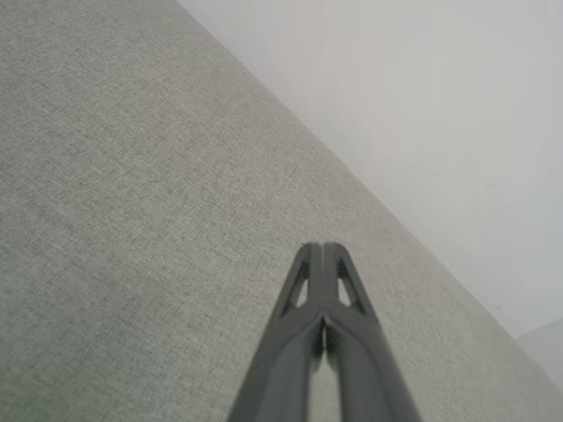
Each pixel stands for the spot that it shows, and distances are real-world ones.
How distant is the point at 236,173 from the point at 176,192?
0.053m

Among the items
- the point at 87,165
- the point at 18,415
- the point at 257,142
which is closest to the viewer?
the point at 18,415

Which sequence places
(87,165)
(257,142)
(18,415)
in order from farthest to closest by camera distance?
1. (257,142)
2. (87,165)
3. (18,415)

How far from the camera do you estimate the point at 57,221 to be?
0.575ft

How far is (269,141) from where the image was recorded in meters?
0.316

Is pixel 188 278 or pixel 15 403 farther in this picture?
pixel 188 278

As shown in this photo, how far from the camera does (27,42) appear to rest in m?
0.216

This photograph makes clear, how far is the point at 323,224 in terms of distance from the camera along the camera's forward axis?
303 millimetres

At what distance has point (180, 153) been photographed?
0.793ft

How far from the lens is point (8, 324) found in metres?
0.149

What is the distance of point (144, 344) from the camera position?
6.80 inches

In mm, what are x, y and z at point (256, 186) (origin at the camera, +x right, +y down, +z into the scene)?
(-17, -17, 270)

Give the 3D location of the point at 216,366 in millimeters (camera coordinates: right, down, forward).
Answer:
(-29, 70, 186)

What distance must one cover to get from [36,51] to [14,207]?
101 mm

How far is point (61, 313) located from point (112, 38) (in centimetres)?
18.5

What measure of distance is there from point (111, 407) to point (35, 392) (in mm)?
26

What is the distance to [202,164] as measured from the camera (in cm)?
24.8

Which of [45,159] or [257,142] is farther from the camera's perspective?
[257,142]

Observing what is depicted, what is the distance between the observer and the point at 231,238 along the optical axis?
230mm

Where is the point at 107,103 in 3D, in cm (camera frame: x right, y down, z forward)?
(-9.5, -5.9, 22.5)

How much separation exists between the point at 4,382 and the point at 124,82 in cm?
17.0
